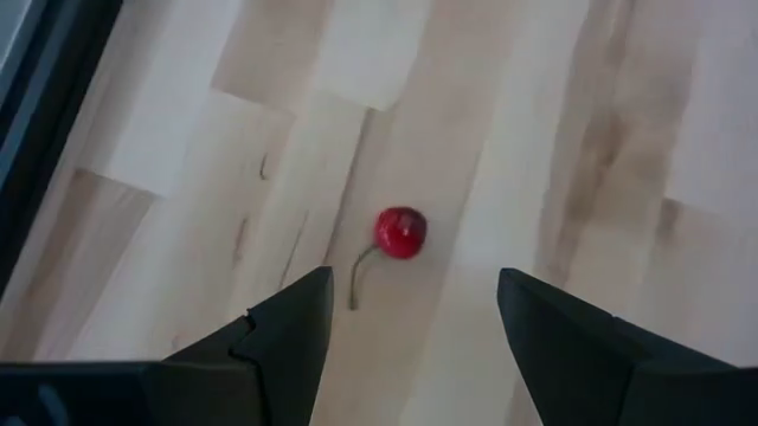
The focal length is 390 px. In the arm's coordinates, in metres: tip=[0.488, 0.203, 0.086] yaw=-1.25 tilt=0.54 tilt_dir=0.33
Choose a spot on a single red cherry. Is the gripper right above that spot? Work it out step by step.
Single red cherry: at (400, 232)
Where the gripper would land: (406, 285)
Offset right in the image ≈ -0.003 m
Offset up in the image ≈ 0.022 m
Image right, in the arm's axes = (cos(yaw), sin(yaw)) = (cos(-1.25), sin(-1.25)) = (0.315, -0.949)
Image up, in the arm's axes = (-sin(yaw), cos(yaw)) = (0.949, 0.315)
Move = offset right · image right + offset up · image up = -0.003 · (0.315, -0.949) + 0.022 · (0.949, 0.315) = (0.020, 0.010) m
Goal = tip + move = (0.488, 0.203) + (0.020, 0.010) = (0.508, 0.213) m
Length of the move = √(0.020² + 0.010²) = 0.022 m
Lined up (within 0.02 m)? 0.022 ≥ 0.02, so no
